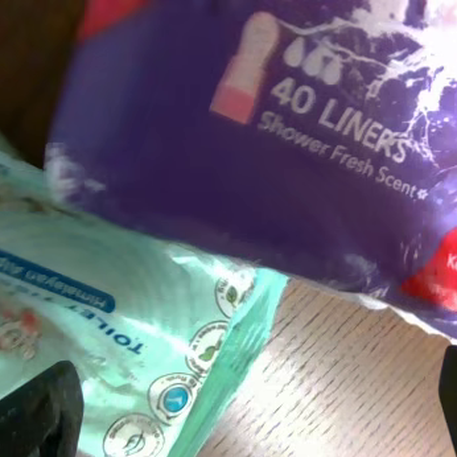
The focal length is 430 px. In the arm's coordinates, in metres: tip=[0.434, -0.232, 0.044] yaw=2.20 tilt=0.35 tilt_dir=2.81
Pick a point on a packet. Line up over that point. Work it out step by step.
Packet: at (395, 147)
Going straight down, the gripper lands at: (224, 344)
Error right in the picture ≈ 0.029 m
Error up in the picture ≈ 0.053 m
Picture right, in the arm's axes = (cos(yaw), sin(yaw)) = (cos(2.20), sin(2.20)) = (-0.589, 0.808)
Picture up, in the arm's axes = (-sin(yaw), cos(yaw)) = (-0.808, -0.589)
Move = error right × picture right + error up × picture up = 0.029 × (-0.589, 0.808) + 0.053 × (-0.808, -0.589) = (-0.060, -0.008) m
New position = tip + move = (0.434, -0.232) + (-0.060, -0.008) = (0.374, -0.240) m
Length of the move = √((-0.060)² + (-0.008)²) = 0.061 m
Lined up already (within 0.02 m)? 0.061 ≥ 0.02, so no
